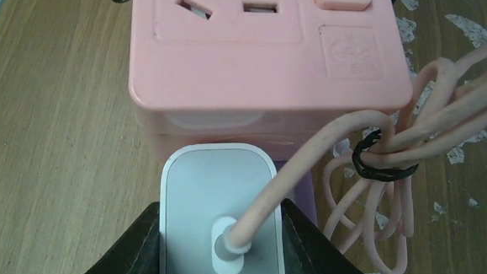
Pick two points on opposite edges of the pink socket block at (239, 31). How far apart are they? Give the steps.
Physical span ≈ 5.7 cm
Edges: (132, 31), (397, 31)
Span in pixels = 397 − 132 = 265 px
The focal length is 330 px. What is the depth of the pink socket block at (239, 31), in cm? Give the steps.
Distance from the camera = focal length × physical span ÷ span in pixels = 330 × 5.7 ÷ 265 = 7.1 cm
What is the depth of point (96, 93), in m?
0.171
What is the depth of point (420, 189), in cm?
14.9
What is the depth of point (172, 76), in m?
0.063
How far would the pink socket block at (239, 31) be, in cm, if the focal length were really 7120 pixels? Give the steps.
Distance from the camera = focal length × physical span ÷ span in pixels = 7120 × 5.7 ÷ 265 = 153.1 cm
